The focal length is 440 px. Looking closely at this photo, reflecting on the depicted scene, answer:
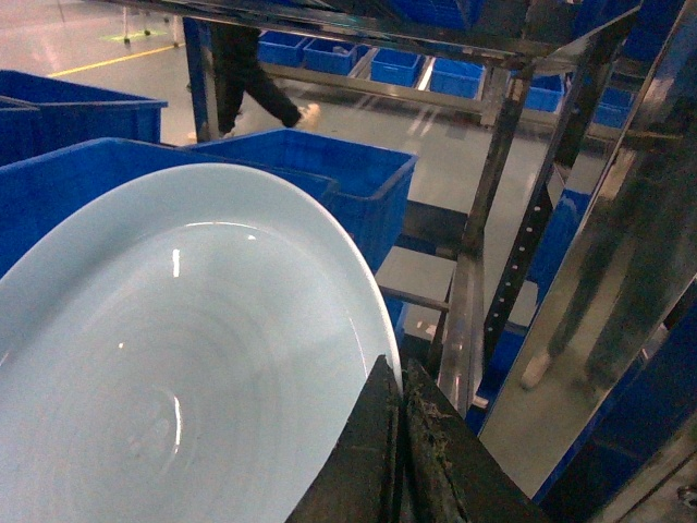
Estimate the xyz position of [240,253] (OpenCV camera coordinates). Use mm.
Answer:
(-39, -6, 149)

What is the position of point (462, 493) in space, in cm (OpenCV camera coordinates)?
(1.6, 3.2, 6.3)

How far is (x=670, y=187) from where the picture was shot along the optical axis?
124 millimetres

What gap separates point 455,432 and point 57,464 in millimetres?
135

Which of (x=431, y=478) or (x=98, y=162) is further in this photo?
(x=98, y=162)

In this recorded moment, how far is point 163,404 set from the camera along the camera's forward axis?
14.2 cm

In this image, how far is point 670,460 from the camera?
0.215 m

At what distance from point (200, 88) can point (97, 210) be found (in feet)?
3.054

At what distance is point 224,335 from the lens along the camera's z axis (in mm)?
143

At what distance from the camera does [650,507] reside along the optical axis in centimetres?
23.5

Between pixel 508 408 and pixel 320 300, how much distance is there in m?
0.108

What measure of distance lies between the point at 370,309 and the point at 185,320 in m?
0.077

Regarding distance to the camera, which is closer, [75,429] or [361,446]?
[361,446]

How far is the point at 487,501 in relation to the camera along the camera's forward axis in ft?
0.204

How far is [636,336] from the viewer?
15.3cm

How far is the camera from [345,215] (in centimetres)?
58.3

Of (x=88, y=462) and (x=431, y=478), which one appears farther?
(x=88, y=462)

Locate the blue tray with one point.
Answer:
[256,154]
